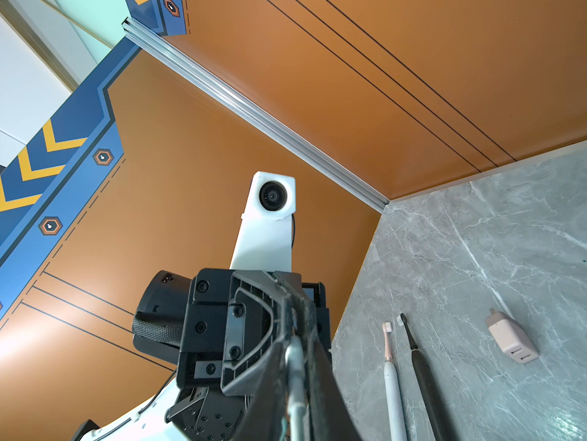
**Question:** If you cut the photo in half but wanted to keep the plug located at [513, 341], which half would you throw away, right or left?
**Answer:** left

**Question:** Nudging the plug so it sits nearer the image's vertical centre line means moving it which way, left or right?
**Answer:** left

